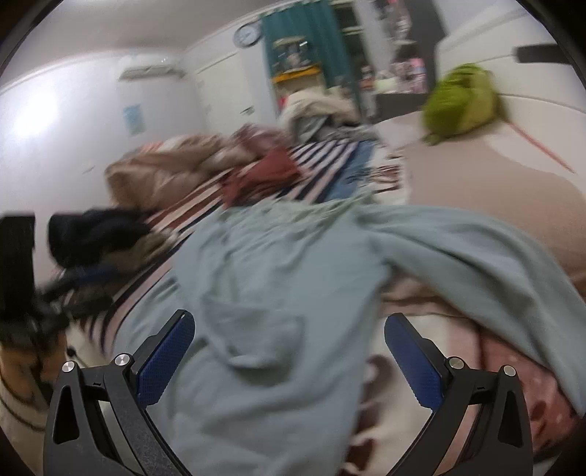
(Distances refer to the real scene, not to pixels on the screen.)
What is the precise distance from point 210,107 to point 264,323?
375.0cm

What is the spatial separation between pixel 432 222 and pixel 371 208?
0.369ft

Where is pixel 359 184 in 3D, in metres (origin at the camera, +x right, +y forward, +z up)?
(0.179, 0.538, 0.164)

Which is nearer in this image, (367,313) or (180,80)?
(367,313)

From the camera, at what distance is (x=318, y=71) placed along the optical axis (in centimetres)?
206.5

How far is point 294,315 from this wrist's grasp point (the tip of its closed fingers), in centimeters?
11.6

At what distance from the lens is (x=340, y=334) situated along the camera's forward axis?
0.641 feet

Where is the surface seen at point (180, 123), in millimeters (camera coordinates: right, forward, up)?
(-1560, 2617, 1803)

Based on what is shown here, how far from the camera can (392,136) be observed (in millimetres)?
766

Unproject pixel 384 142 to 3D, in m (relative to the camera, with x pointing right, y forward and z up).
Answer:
(0.419, 0.850, 0.470)

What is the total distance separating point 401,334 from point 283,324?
0.160 m

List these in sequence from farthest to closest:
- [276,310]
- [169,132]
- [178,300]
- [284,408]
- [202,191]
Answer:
[169,132], [202,191], [178,300], [276,310], [284,408]

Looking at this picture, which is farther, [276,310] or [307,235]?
[307,235]

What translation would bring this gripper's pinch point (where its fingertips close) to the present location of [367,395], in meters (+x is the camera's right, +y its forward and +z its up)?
(0.062, 0.016, -0.081)

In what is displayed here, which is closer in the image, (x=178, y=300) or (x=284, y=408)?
(x=284, y=408)

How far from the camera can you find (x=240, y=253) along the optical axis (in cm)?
37.5

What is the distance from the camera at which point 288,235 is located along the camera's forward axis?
1.228 feet

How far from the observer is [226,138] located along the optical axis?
118.6cm

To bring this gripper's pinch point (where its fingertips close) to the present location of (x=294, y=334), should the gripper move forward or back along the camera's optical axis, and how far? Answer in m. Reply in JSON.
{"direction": "forward", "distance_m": 0.090}

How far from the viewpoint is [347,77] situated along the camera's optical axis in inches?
80.89

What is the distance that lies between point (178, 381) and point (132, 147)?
2853 mm

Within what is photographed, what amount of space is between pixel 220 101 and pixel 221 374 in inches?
145.41

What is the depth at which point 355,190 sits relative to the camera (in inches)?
20.24

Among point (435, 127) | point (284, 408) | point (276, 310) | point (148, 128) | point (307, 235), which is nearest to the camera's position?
point (284, 408)

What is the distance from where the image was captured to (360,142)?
102.7 centimetres

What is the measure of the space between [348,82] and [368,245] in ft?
9.029

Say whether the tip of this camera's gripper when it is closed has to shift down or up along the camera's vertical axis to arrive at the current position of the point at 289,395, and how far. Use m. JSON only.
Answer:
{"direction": "down", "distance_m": 0.087}
